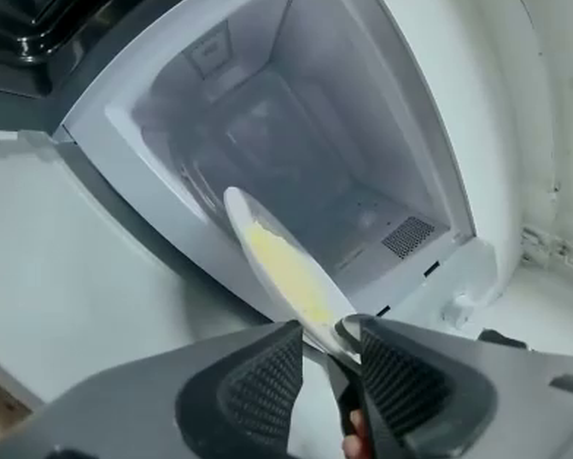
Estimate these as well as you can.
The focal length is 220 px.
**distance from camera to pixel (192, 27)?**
4.3 in

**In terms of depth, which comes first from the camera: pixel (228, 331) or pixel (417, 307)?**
Pixel (228, 331)

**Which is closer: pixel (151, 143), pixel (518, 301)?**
Pixel (151, 143)

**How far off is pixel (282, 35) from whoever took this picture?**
8.3 in

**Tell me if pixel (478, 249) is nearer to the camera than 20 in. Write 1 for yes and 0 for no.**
1

